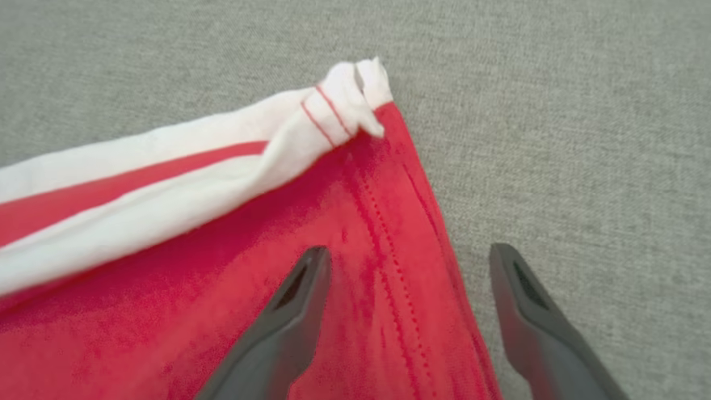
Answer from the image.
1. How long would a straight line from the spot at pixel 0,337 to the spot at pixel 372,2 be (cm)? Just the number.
18.6
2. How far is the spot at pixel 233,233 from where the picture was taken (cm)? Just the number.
13.3
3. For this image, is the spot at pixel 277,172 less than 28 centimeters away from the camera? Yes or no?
Yes.
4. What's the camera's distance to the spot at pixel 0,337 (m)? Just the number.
0.129
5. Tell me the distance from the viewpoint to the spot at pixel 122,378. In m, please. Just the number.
0.118
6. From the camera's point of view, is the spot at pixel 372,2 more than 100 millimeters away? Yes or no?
Yes.
